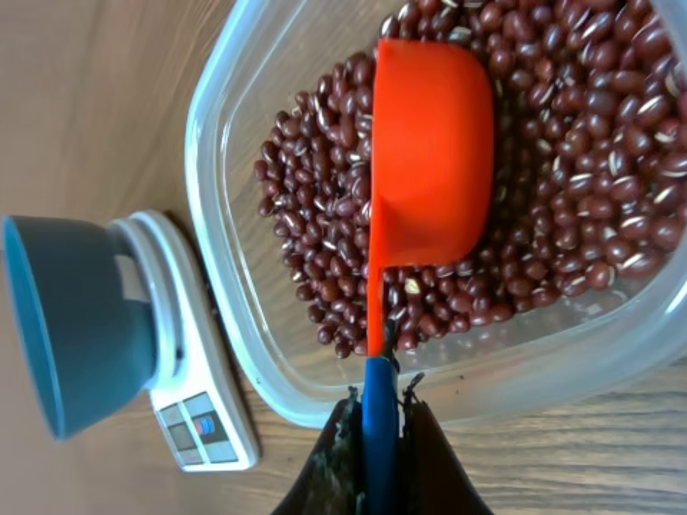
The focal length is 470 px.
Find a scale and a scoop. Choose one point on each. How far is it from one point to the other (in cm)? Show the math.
Scale: pixel (199, 409), depth ≈ 35.3 cm
Scoop: pixel (432, 162), depth ≈ 10.9 cm
Offset in the image plane ≈ 21.2 cm
Depth offset = 35.3 - 10.9 = 24.4 cm
Distance = sqrt(offset in the image plane^2 + depth offset^2) = sqrt(21.2^2 + 24.4^2) = 32.3 cm
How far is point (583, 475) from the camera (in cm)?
15.8
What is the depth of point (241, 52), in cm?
13.2
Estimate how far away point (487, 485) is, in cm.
19.0
